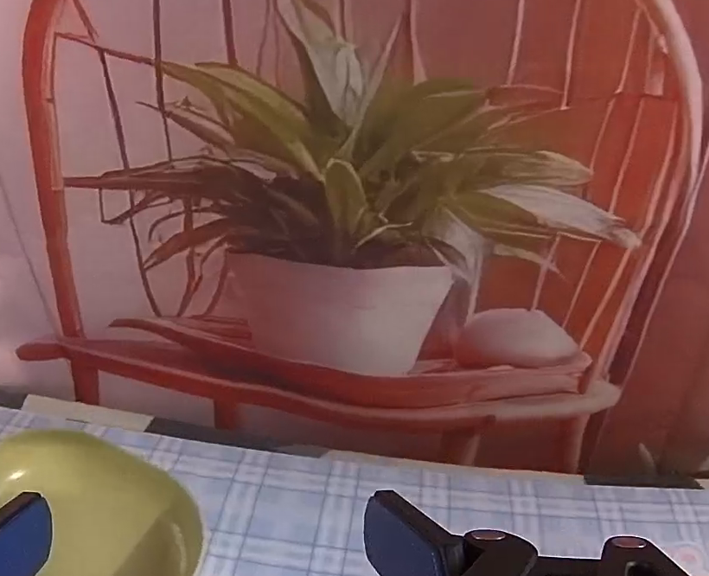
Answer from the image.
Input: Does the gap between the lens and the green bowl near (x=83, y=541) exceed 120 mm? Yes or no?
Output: yes
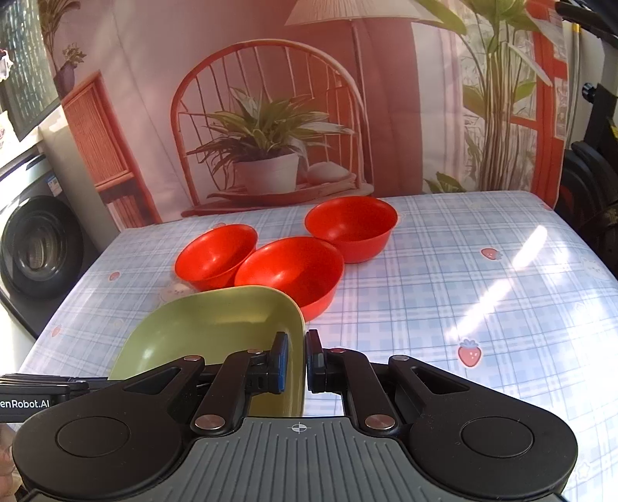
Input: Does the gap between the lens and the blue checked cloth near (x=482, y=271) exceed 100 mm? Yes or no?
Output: yes
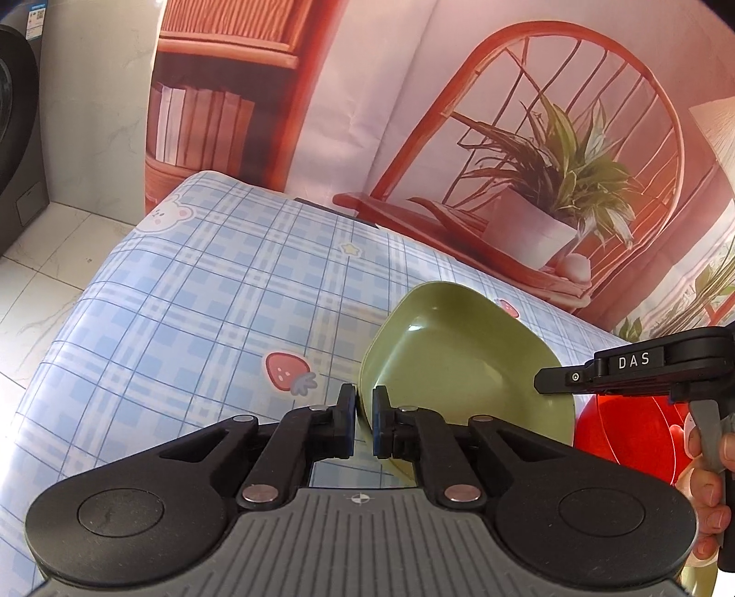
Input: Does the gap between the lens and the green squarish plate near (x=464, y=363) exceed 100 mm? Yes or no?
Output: yes
